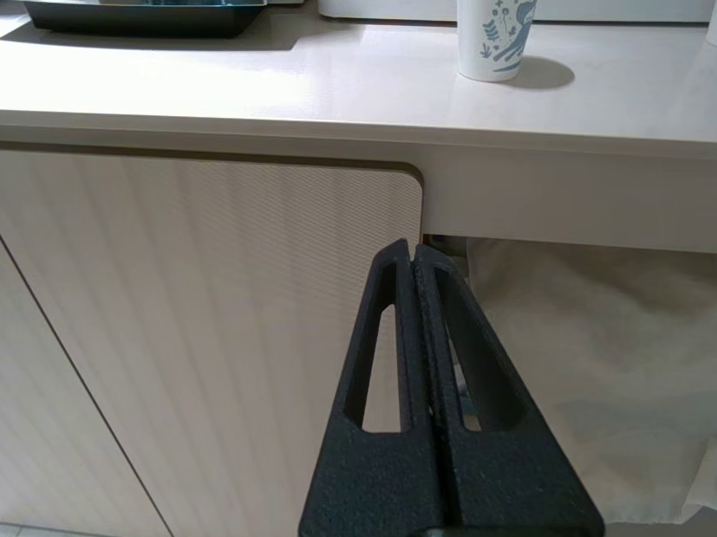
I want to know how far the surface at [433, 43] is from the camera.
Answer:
55.6 cm
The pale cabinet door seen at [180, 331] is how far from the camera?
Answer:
61.4 cm
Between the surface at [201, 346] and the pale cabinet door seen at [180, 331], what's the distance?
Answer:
3.0 cm
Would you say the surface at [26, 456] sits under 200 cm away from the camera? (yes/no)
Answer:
yes
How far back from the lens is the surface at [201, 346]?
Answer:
62.7 cm
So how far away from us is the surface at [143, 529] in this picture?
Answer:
100.4 cm
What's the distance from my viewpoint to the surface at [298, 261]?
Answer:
52.3 cm
